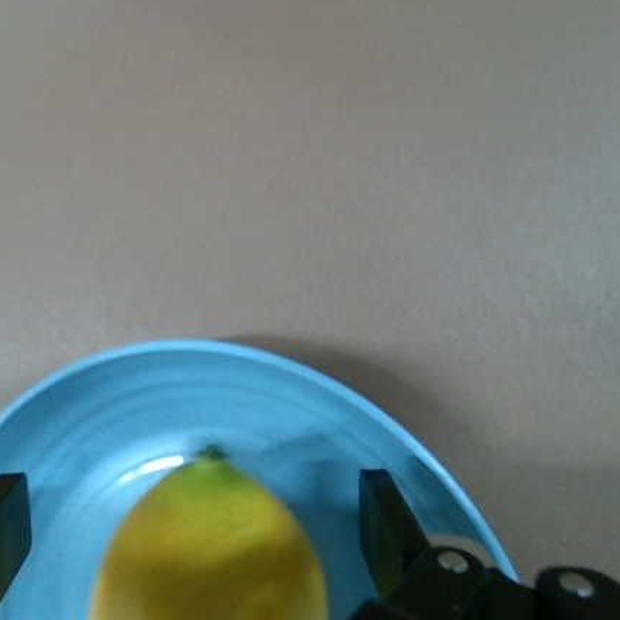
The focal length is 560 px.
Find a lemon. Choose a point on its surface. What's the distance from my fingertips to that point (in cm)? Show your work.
Where the fingertips would meet: pixel (196, 478), depth ~ 16.4 cm
Lemon: pixel (212, 545), depth ~ 15.0 cm
Ahead = object depth - fingertip depth = 15.0 - 16.4 = -1.4 cm
Right of the fingertips ~ 0.5 cm
Down from the fingertips ~ 1.3 cm
Straight-line distance = sqrt(ahead**2 + right**2 + down**2) = sqrt((-1.4)**2 + 0.5**2 + 1.3**2) = 2.0 cm
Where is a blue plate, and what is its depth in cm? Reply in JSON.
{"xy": [64, 424], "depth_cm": 18.1}
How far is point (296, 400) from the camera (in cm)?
16.5
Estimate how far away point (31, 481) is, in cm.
18.5
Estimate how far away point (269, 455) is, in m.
0.173
